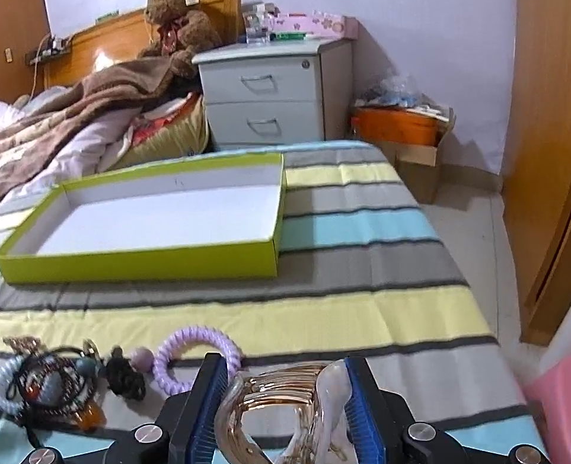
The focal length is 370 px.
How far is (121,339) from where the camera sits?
22.0 cm

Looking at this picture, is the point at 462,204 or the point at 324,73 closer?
the point at 324,73

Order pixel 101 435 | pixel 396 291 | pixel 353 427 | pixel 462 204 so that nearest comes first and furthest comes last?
pixel 353 427
pixel 101 435
pixel 396 291
pixel 462 204

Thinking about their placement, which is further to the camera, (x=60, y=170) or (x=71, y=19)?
(x=71, y=19)

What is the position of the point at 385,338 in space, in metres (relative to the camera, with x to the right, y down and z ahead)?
(0.060, 0.062, 0.205)

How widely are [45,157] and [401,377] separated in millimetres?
989

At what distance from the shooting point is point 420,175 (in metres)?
1.196

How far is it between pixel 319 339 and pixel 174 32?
128.9 cm

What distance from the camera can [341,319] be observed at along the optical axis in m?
0.221

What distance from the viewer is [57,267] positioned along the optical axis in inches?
10.47

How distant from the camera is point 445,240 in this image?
1094mm

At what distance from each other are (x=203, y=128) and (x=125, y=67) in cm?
39.3

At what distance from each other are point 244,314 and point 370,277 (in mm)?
91

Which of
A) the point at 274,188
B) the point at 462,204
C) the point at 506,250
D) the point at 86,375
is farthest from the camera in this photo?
the point at 462,204

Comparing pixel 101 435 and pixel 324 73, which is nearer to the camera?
pixel 101 435

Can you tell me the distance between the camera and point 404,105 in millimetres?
1203

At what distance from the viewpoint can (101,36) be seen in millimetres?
1564

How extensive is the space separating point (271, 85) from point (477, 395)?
3.263 ft

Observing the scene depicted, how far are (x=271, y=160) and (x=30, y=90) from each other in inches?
88.67

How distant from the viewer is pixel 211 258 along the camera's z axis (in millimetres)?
256

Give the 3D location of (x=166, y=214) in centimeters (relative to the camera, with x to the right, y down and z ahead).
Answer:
(-11.7, -1.9, 35.0)

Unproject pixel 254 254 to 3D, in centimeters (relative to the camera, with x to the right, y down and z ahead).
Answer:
(-2.1, 1.6, 25.3)

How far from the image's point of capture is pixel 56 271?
26.8 centimetres
